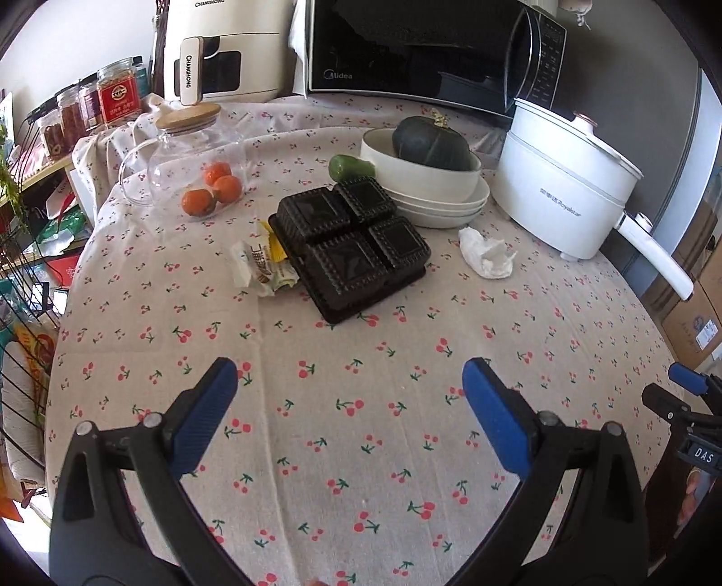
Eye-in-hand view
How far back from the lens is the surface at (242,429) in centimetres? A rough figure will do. 15 centimeters
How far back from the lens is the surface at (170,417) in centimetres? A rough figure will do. 7 centimeters
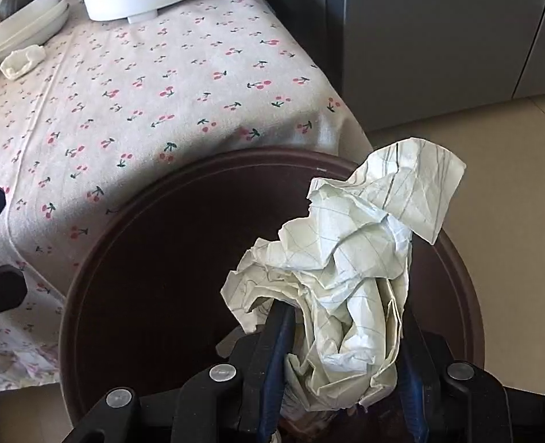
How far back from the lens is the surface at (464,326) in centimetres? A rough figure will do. 17 centimeters
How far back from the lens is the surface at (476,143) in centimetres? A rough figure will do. 59 centimeters
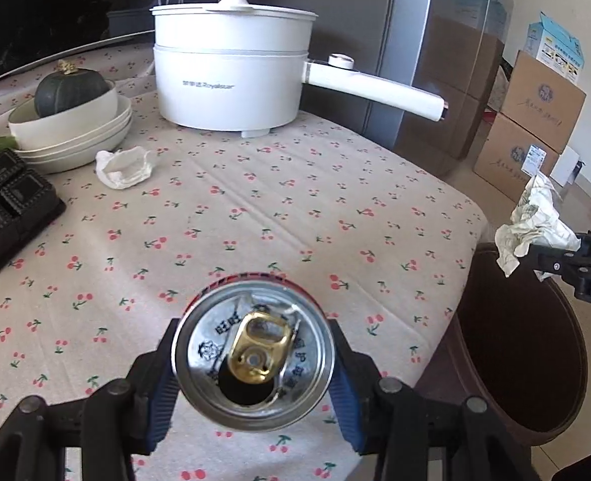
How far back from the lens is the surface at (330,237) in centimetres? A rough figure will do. 27 centimeters
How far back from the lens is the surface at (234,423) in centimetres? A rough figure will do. 8 centimeters
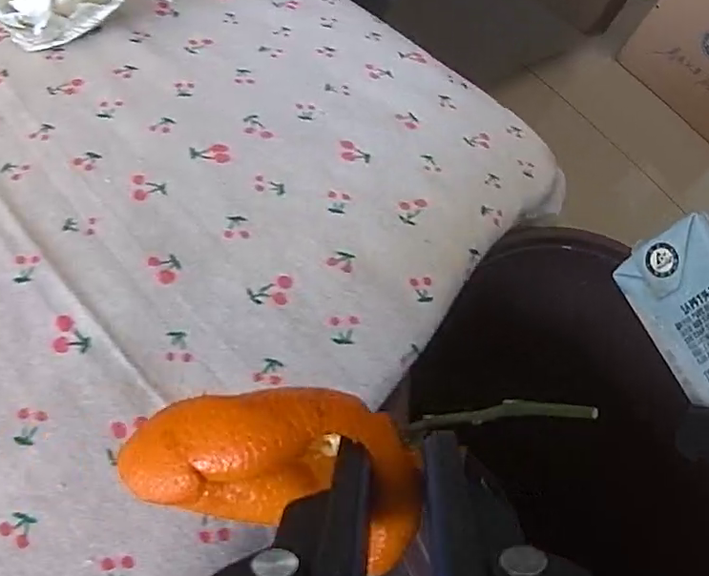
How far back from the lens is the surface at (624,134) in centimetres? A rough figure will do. 95 centimeters
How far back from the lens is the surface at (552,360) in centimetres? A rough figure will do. 41 centimeters
